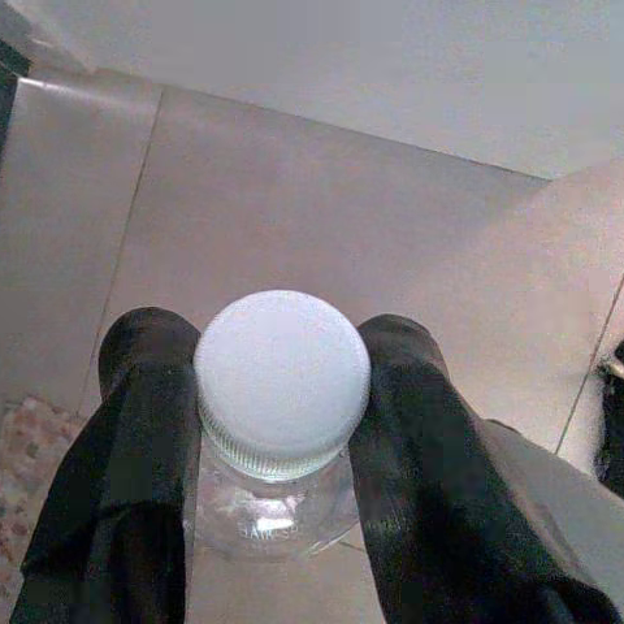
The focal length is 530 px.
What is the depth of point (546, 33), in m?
0.30
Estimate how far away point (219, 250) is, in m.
0.66
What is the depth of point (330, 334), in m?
0.08
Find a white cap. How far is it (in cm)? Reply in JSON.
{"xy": [282, 367], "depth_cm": 8.2}
